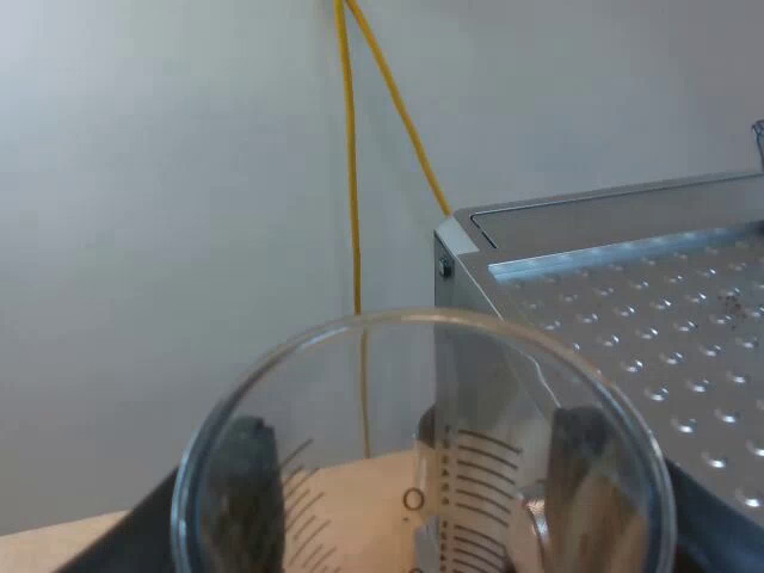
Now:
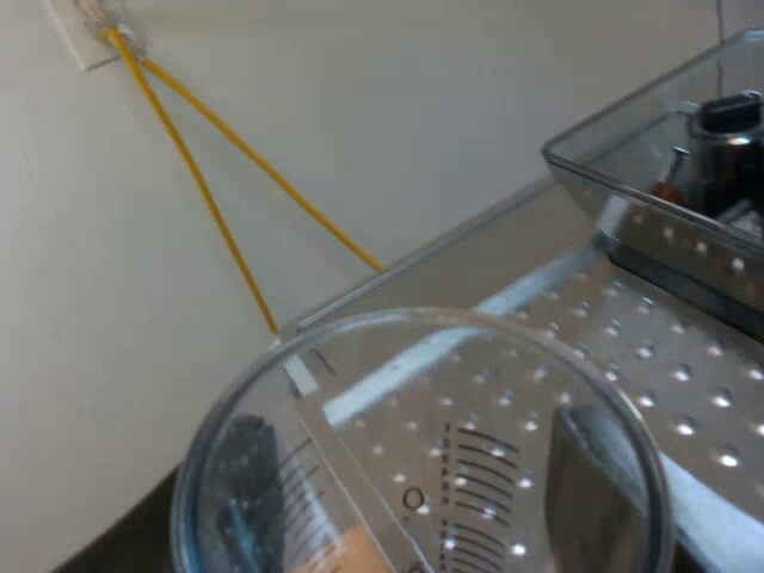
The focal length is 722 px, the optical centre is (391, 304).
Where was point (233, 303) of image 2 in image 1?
[333, 244]
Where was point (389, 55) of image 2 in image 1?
[558, 73]
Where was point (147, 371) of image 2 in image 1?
[237, 276]
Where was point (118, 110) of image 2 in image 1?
[307, 35]
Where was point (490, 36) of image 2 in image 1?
[652, 89]
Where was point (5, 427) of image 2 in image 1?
[100, 277]
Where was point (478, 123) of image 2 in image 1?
[611, 164]
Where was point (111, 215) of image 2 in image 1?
[264, 125]
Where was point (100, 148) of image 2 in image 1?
[279, 63]
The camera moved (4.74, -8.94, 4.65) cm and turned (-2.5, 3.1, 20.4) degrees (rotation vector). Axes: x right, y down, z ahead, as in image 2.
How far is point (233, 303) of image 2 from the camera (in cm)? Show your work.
Same point in image 1: (333, 244)
Lens distortion: small
With the camera's turn undone = (333, 244) rotated by (2.5, -3.1, -20.4) degrees = (271, 244)
Disparity in y = 244 - 303 = -59 px
Pixels from centre = 244 - 304 = -60 px
Depth = (focal length * move down - pixels from centre * move ahead) / disparity = (722 * (-8.94) - (-60) * 4.65) / (-59) = (-6454.68 - (-279)) / (-59) = -6175.68 / (-59) = 104.7 cm
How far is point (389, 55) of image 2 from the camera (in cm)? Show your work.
Same point in image 1: (558, 73)
Lens distortion: small
With the camera's turn undone = (558, 73) rotated by (2.5, -3.1, -20.4) degrees = (424, 3)
Disparity in y = 3 - 55 = -52 px
Pixels from centre = 3 - 304 = -301 px
Depth = (focal length * move down - pixels from centre * move ahead) / disparity = (722 * (-8.94) - (-301) * 4.65) / (-52) = (-6454.68 - (-1399.65)) / (-52) = -5055.03 / (-52) = 97.2 cm
